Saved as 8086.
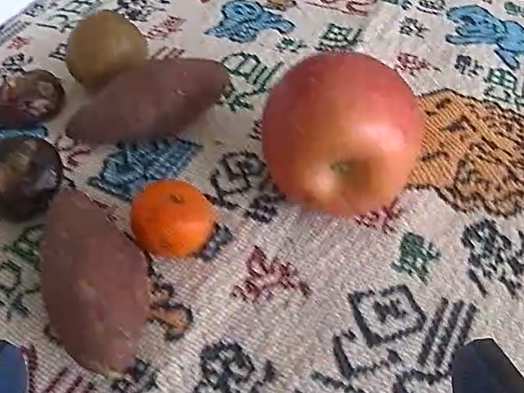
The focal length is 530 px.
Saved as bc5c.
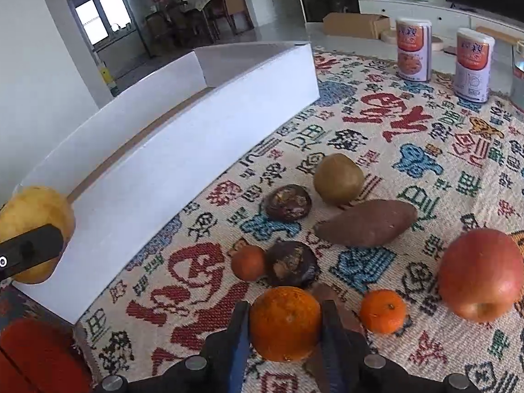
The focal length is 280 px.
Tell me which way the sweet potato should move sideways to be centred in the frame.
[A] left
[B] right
A
